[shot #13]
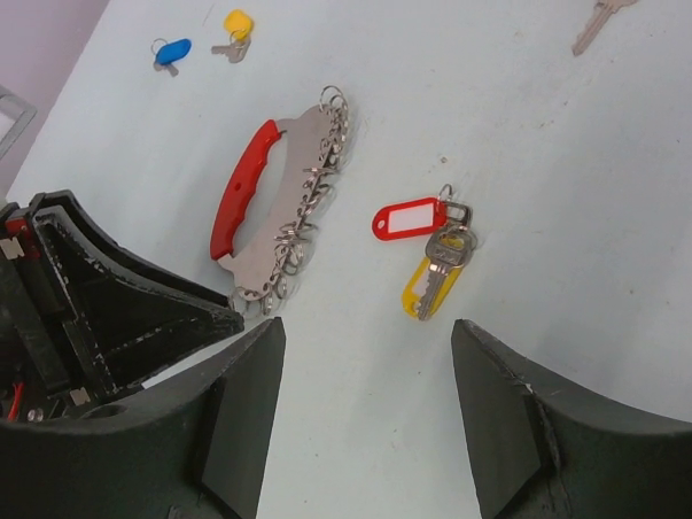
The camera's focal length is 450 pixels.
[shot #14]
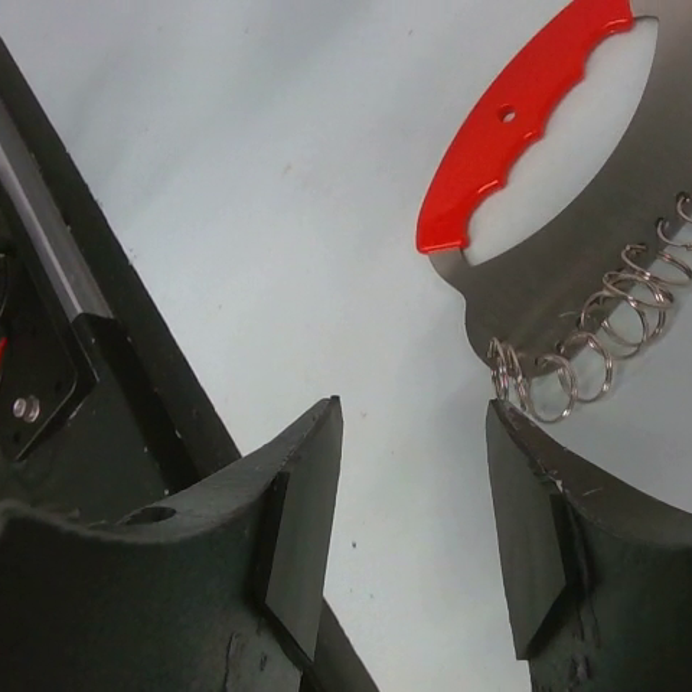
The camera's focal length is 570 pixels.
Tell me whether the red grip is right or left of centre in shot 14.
Right

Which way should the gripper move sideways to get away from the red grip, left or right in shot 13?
Right

